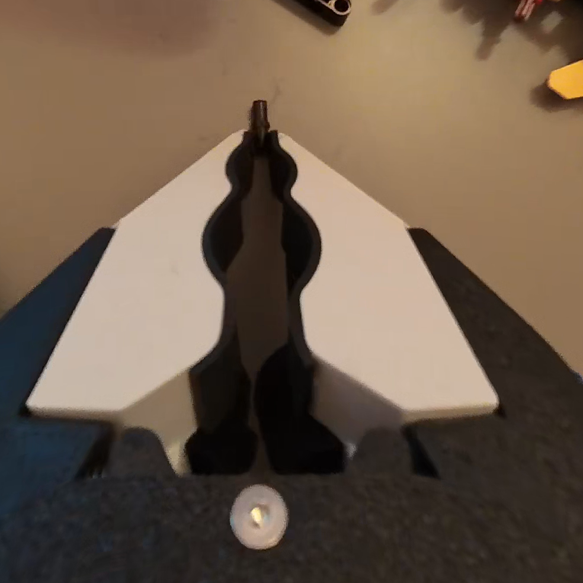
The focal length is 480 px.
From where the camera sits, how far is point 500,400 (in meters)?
0.07

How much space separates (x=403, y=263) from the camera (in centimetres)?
8.9

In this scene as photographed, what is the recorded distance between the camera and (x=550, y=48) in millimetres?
158

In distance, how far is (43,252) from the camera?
143mm

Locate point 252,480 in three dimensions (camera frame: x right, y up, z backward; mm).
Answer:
(-5, -19, -59)

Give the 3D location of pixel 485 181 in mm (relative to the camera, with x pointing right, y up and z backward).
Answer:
(65, 40, -159)

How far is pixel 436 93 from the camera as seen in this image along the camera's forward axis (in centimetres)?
15.4

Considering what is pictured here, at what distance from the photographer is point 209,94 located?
0.14 m

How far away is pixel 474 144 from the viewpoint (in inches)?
6.19

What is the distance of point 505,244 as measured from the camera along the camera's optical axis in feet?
0.53

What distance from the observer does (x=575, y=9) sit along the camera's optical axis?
0.16 m
